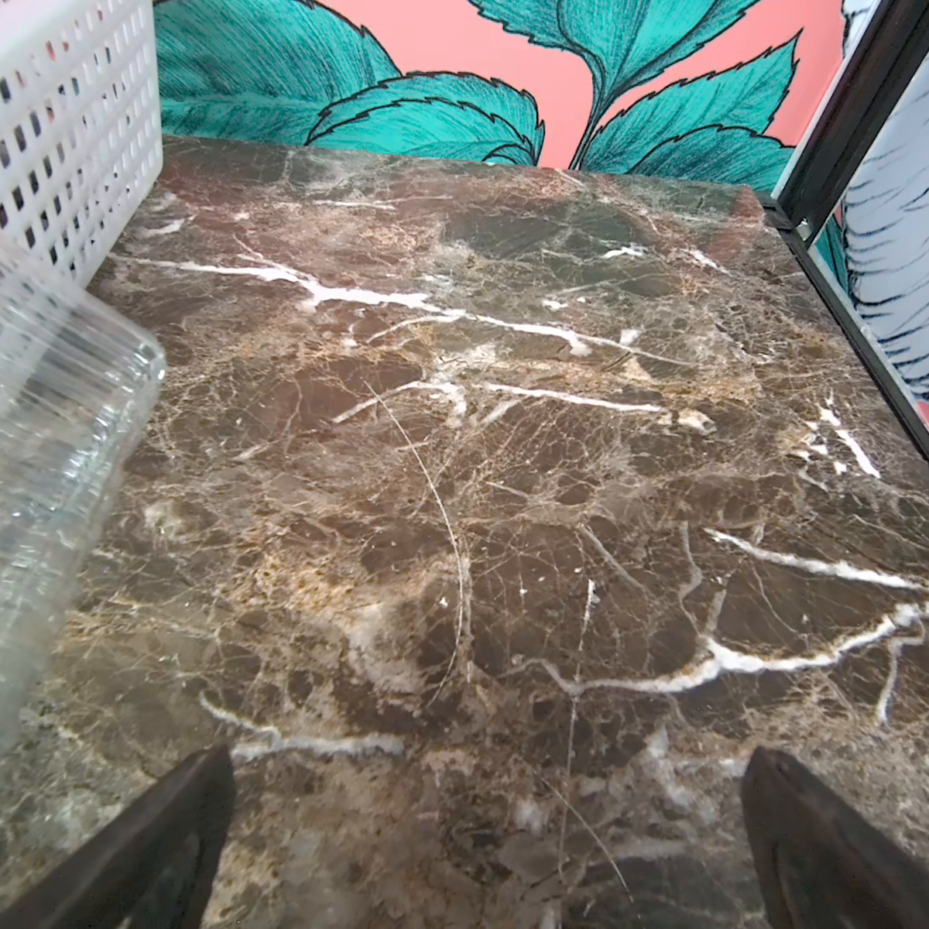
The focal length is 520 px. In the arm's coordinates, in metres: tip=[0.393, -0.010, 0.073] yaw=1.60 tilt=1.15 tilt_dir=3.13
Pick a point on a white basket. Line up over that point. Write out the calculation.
White basket: at (43, 85)
Going straight down, the gripper lands at: (461, 829)
Offset right in the image ≈ -0.152 m
Offset up in the image ≈ 0.181 m
Image right, in the arm's axes = (cos(yaw), sin(yaw)) = (cos(1.60), sin(1.60)) = (-0.029, 1.000)
Image up, in the arm's axes = (-sin(yaw), cos(yaw)) = (-1.000, -0.029)
Move = offset right × image right + offset up × image up = -0.152 × (-0.029, 1.000) + 0.181 × (-1.000, -0.029) = (-0.177, -0.157) m
New position = tip + move = (0.393, -0.010) + (-0.177, -0.157) = (0.216, -0.167) m
Length of the move = √((-0.177)² + (-0.157)²) = 0.237 m
Lined up before moving (within 0.02 m)? 0.237 ≥ 0.02, so no
